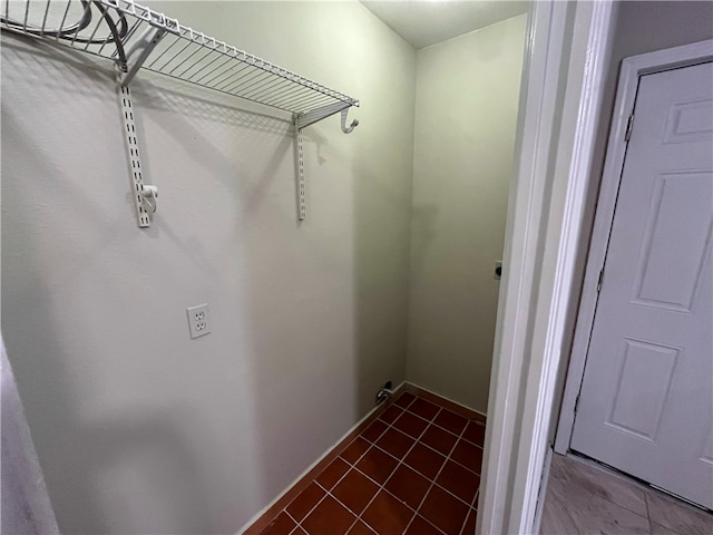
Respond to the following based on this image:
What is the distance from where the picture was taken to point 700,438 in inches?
50.2

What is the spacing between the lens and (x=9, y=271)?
2.14ft

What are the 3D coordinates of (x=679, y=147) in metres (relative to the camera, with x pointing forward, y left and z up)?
(1.19, -1.33, 0.49)

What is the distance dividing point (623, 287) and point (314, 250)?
1.47 metres

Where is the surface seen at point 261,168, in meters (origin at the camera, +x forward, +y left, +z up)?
(1.08, 0.36, 0.37)

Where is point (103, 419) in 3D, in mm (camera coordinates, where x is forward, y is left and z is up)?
(821, 722, -433)

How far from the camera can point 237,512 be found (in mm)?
1219

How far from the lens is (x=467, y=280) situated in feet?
6.00

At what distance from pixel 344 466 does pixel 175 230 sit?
4.95 ft

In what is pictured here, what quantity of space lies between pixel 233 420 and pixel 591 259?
1.78m

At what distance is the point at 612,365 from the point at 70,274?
7.13ft

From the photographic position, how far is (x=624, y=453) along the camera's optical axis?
147 centimetres

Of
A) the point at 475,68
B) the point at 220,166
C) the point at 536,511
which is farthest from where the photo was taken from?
the point at 475,68

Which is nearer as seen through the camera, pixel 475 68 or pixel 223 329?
pixel 223 329

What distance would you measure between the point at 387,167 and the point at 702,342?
165 centimetres

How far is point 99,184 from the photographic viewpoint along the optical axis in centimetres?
74

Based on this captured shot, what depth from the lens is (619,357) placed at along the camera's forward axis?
142cm

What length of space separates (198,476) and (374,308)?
3.76 feet

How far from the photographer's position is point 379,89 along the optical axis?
1.54 meters

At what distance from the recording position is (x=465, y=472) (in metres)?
1.57

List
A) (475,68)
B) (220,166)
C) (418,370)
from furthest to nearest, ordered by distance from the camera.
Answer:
1. (418,370)
2. (475,68)
3. (220,166)

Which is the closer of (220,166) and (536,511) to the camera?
(220,166)

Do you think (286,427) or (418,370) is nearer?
(286,427)
